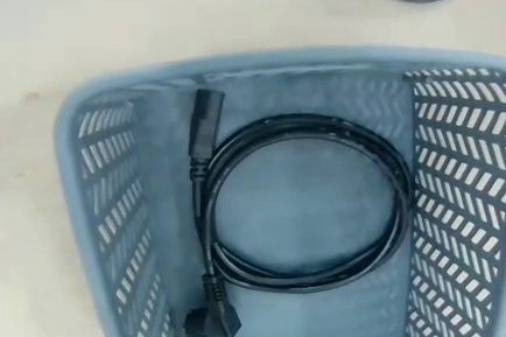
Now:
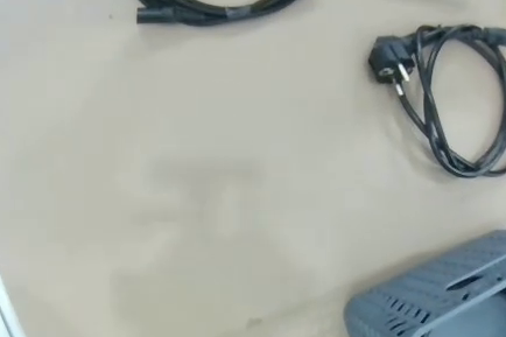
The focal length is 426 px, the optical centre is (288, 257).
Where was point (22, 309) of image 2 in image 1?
out of view
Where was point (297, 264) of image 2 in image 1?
[91, 36]
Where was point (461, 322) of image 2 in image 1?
[301, 173]
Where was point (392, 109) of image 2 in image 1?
out of view
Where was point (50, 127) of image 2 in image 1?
out of view
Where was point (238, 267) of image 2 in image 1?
[30, 31]
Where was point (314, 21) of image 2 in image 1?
out of view
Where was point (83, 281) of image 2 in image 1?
out of view
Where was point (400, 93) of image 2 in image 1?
out of view
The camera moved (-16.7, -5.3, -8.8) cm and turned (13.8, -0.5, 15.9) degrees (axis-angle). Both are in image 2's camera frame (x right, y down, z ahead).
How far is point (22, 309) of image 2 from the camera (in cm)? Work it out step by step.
Same point in image 1: out of view, so can't triangulate
Depth by eye: about 30.6 cm
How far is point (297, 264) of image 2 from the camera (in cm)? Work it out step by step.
Same point in image 1: (91, 36)
Lens distortion: too large to triangulate
Depth by eye: about 35.5 cm
